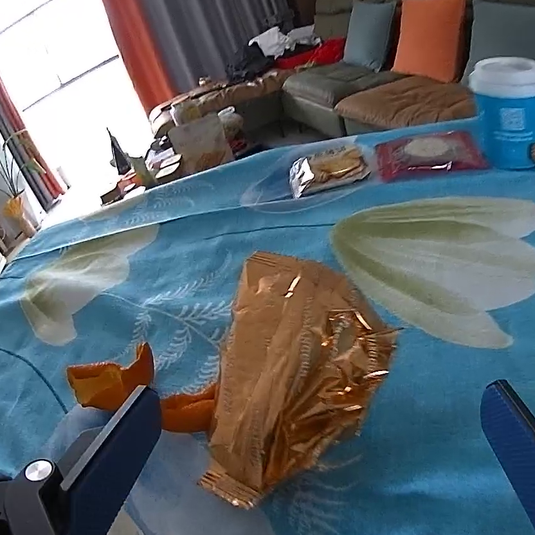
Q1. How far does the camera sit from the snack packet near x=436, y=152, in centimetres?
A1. 30.2 centimetres.

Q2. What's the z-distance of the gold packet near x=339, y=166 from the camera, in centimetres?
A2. 30.7 centimetres.

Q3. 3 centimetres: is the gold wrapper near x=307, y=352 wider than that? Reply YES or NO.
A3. YES.

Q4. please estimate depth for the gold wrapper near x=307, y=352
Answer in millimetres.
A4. 147 millimetres.

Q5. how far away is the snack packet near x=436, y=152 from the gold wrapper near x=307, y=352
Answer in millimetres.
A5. 227 millimetres.

